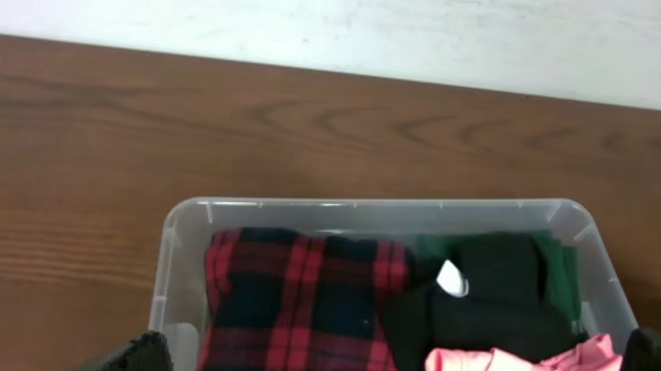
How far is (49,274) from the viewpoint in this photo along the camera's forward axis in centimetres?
49.7

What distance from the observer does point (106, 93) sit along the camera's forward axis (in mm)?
639

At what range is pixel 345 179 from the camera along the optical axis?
0.596 metres

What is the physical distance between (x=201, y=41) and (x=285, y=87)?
129 mm

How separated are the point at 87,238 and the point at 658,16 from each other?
0.775m

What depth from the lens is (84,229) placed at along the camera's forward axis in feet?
1.733

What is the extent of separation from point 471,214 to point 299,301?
17.5 centimetres

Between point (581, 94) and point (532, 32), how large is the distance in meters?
0.164

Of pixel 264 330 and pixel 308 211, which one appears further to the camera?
pixel 308 211

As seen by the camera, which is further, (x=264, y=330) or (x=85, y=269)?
(x=85, y=269)

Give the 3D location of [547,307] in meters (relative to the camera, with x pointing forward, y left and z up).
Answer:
(0.377, -0.181, -0.101)

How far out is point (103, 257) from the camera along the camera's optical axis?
51.2cm

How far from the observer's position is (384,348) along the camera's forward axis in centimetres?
35.5

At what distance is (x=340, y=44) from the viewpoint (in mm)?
674

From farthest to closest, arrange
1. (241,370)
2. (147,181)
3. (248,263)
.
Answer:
(147,181) > (248,263) > (241,370)

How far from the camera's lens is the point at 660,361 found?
7.6cm

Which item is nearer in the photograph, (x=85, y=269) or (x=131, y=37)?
(x=85, y=269)

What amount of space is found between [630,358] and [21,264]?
0.550m

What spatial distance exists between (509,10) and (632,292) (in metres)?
0.398

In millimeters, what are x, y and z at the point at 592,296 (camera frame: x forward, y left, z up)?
(423, -249, -106)

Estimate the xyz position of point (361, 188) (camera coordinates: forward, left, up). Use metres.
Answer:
(0.591, -0.040, -0.004)

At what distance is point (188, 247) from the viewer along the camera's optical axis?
402 millimetres

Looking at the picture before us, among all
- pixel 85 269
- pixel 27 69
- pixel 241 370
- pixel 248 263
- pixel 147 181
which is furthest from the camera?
pixel 27 69
